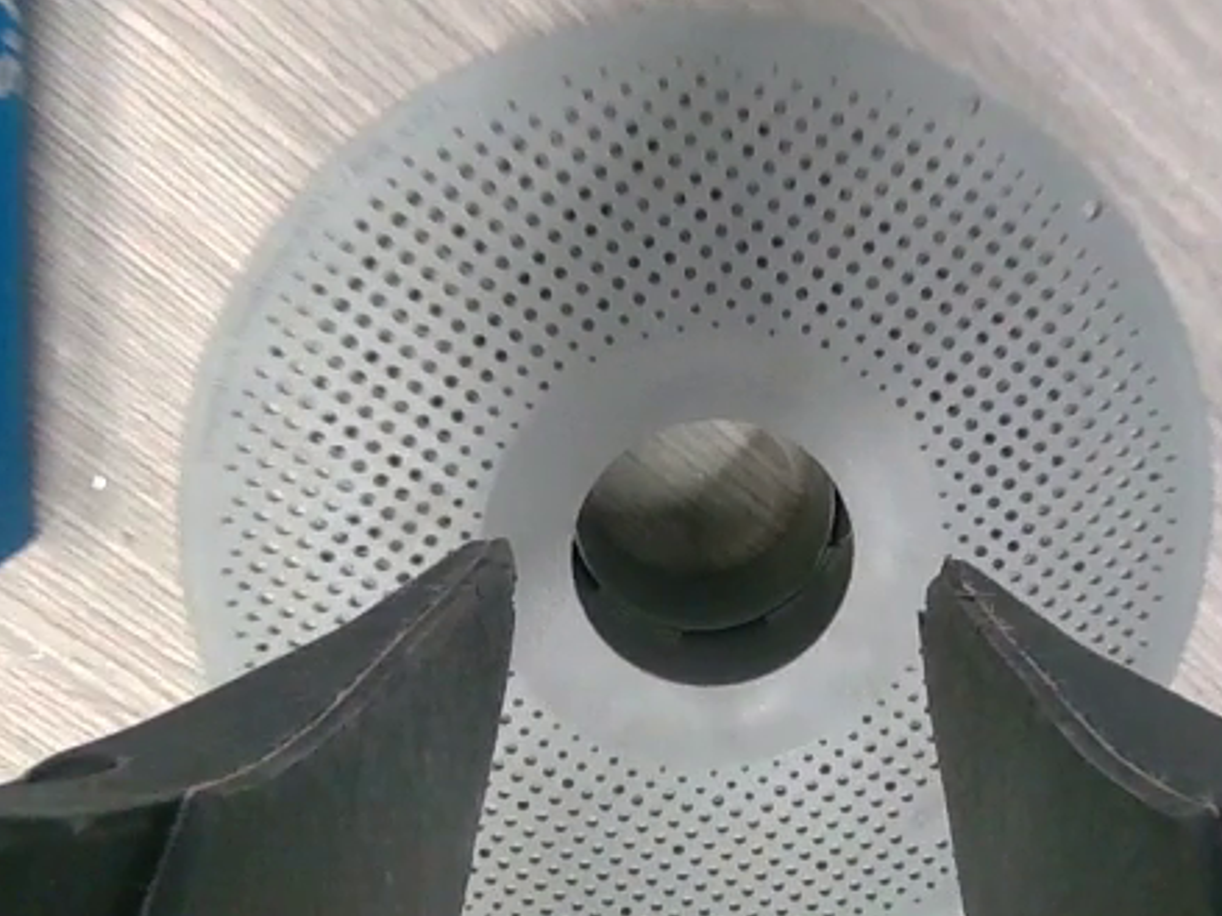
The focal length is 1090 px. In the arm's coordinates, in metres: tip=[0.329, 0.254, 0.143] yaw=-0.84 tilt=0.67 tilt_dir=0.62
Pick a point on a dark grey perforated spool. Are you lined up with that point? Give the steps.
Dark grey perforated spool: pixel (627, 229)
Where the gripper would land, going straight down: (680, 413)
Gap right in the image ≈ -0.012 m
Gap up in the image ≈ 0.045 m
Image right, in the arm's axes = (cos(yaw), sin(yaw)) = (cos(-0.84), sin(-0.84)) = (0.667, -0.745)
Image up, in the arm's axes = (-sin(yaw), cos(yaw)) = (0.745, 0.667)
Move = gap right × image right + gap up × image up = -0.012 × (0.667, -0.745) + 0.045 × (0.745, 0.667) = (0.026, 0.039) m
Goal = tip + move = (0.329, 0.254) + (0.026, 0.039) = (0.355, 0.293) m
Length of the move = √(0.026² + 0.039²) = 0.047 m
Lined up (within 0.02 m)? 0.047 ≥ 0.02, so no
